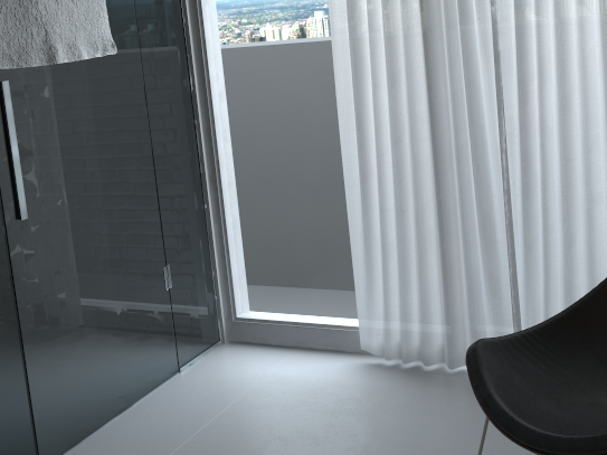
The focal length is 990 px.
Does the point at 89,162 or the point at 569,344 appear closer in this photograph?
the point at 569,344

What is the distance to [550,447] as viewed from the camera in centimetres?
234

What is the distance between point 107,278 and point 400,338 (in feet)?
3.75

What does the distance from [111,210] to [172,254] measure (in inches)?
17.4

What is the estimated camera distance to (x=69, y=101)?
3.31 m

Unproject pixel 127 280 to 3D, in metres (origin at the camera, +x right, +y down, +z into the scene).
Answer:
(-0.65, 0.19, 3.65)

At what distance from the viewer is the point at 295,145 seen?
3959 millimetres

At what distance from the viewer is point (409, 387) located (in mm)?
3653

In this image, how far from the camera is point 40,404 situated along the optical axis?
3.23 meters

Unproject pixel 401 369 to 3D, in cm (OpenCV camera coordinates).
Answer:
(37, 53, 382)

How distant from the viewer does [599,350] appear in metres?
2.83

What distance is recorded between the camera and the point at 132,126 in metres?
3.64

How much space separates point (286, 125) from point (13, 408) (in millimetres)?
1512

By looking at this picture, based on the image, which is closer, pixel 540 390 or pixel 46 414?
pixel 540 390

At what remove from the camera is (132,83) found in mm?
3635

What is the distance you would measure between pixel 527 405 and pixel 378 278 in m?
1.25

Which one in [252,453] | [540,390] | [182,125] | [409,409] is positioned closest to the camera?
[540,390]

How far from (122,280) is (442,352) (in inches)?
48.4

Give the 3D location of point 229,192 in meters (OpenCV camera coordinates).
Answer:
(-0.31, -0.15, 4.15)

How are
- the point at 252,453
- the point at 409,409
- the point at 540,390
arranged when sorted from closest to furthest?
the point at 540,390, the point at 252,453, the point at 409,409

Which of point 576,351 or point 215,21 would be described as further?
point 215,21

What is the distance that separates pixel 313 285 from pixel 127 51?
1.23 m

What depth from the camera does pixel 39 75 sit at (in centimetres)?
317
